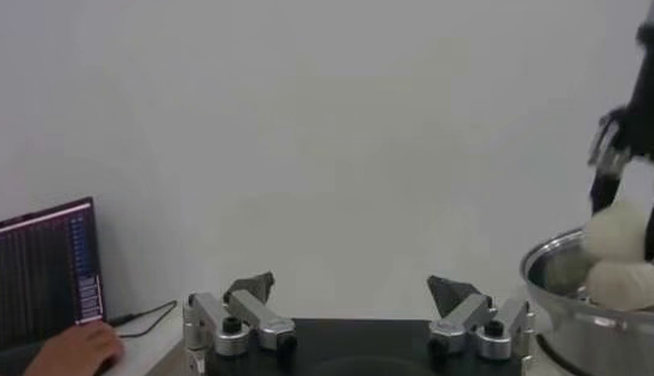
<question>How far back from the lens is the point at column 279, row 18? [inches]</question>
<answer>Approximately 28.3 inches</answer>
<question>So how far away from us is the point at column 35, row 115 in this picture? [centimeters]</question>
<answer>Approximately 80.4 centimeters</answer>
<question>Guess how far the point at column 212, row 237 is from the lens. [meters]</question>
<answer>Approximately 0.766 meters</answer>
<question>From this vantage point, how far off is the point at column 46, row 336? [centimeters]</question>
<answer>Approximately 73.0 centimeters</answer>
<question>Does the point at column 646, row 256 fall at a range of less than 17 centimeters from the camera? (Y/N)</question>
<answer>N</answer>
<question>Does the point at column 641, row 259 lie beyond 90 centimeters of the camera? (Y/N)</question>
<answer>N</answer>
